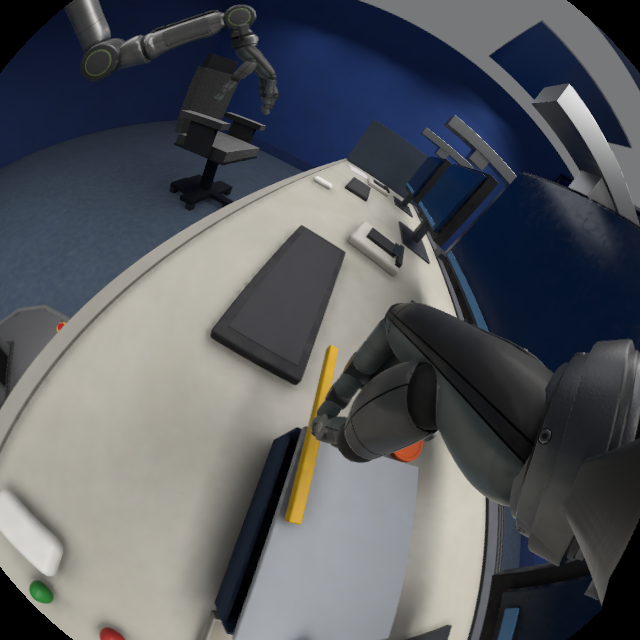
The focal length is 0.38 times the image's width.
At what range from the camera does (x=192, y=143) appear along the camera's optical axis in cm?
123.8

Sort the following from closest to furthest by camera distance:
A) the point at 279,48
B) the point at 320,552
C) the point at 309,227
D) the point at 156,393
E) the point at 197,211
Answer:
the point at 320,552 < the point at 156,393 < the point at 309,227 < the point at 197,211 < the point at 279,48

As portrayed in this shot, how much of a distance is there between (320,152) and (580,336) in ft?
14.098

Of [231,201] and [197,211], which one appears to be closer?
[197,211]

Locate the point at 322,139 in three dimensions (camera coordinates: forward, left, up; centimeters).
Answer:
(326.1, -4.1, 298.3)

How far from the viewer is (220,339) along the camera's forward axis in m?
0.325

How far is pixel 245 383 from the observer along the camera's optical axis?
320mm

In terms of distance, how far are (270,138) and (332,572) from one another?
4.781 metres

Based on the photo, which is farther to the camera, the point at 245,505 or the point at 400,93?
the point at 400,93

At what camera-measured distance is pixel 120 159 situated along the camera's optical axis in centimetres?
157.7

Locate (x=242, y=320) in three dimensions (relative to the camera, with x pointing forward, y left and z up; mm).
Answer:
(352, 116, -1)

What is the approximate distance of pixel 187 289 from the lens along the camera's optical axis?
35.9cm

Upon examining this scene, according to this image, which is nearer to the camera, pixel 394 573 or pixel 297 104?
pixel 394 573

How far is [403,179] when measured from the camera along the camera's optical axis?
7.087ft

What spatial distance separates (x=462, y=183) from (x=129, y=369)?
1275mm

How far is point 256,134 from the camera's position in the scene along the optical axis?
132.01 inches

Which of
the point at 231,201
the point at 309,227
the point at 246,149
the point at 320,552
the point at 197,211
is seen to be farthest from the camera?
the point at 231,201

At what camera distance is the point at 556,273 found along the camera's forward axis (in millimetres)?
296

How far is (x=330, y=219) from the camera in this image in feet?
2.698

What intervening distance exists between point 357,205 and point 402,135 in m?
3.154

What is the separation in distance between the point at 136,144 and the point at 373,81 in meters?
3.519

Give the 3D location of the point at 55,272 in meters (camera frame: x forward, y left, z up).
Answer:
(0.762, 1.484, 0.267)

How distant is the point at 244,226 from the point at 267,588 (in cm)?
63.7
